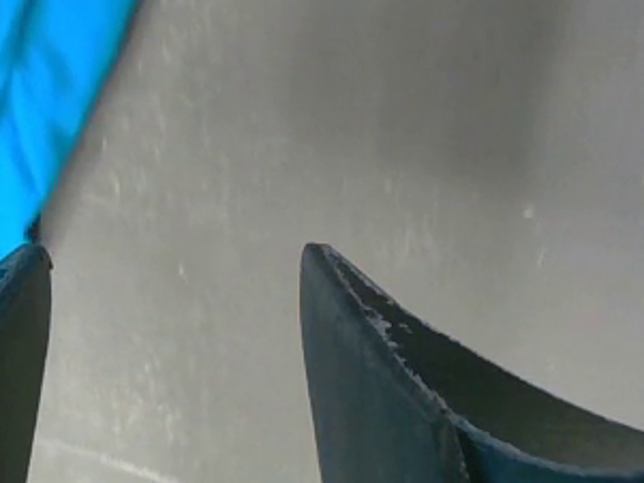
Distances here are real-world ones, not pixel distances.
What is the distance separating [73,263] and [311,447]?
74mm

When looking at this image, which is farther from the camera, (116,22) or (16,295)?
(116,22)

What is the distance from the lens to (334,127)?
171 millimetres

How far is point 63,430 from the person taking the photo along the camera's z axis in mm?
241

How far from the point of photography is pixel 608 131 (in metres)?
0.157

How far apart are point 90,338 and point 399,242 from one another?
9.0 centimetres

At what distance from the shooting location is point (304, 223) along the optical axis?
0.184 metres

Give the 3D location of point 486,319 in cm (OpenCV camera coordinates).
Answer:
(3.3, 1.6, 18.3)

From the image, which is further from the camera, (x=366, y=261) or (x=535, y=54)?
(x=366, y=261)

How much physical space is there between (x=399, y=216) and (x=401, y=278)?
1.5 centimetres

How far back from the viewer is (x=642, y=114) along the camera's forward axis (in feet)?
0.505

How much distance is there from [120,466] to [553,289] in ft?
0.436

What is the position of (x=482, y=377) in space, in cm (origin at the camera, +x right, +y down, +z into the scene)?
(1.6, 1.4, 9.3)

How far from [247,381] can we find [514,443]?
0.143 m

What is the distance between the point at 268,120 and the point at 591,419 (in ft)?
0.346

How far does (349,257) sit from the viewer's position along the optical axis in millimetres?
185

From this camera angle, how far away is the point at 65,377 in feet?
0.754

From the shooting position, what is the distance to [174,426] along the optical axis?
0.740 ft

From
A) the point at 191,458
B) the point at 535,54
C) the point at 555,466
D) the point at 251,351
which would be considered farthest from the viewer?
the point at 191,458

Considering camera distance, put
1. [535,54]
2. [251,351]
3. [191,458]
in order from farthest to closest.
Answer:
[191,458] → [251,351] → [535,54]

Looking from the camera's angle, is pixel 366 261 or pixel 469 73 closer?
pixel 469 73

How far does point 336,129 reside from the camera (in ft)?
0.560

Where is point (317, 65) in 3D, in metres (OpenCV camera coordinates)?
(-0.001, -0.035, 0.165)
